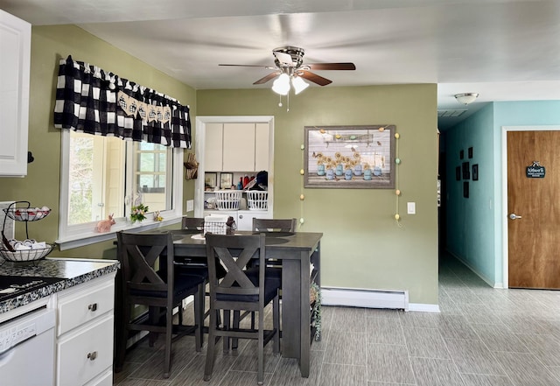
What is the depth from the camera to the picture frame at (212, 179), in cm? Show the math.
Edges: (211, 171), (211, 190)
Real size across the view ≈ 27.4 cm
Size in pixels = 190 - 171 = 19 px
Focal length ≈ 400 px
Depth = focal length * real size / size in pixels = 400 * 27.4 / 19 = 576.8 cm
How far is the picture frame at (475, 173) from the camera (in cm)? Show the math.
Edges: (475, 164), (475, 181)
Real size across the view ≈ 25.7 cm
Size in pixels = 181 - 164 = 17 px
Depth = focal length * real size / size in pixels = 400 * 25.7 / 17 = 604.7 cm
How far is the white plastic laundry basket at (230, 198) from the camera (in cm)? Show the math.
Edges: (215, 196), (242, 196)
Real size across the view ≈ 35.0 cm
Size in pixels = 242 - 215 = 27 px
Depth = focal length * real size / size in pixels = 400 * 35.0 / 27 = 518.5 cm
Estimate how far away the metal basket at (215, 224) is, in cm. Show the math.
Edges: (203, 226), (227, 226)
Real size across the view ≈ 18.9 cm
Size in pixels = 227 - 203 = 24 px
Depth = focal length * real size / size in pixels = 400 * 18.9 / 24 = 315.0 cm
